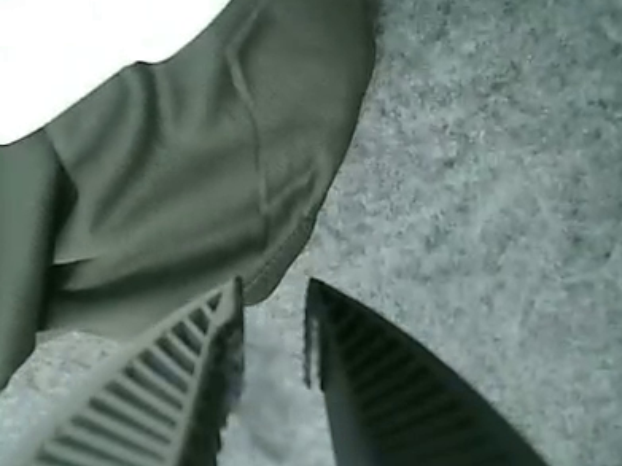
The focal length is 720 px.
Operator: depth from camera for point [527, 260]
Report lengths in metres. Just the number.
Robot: 0.223
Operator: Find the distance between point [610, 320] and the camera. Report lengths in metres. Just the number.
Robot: 0.230
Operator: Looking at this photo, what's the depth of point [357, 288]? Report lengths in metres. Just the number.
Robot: 0.229
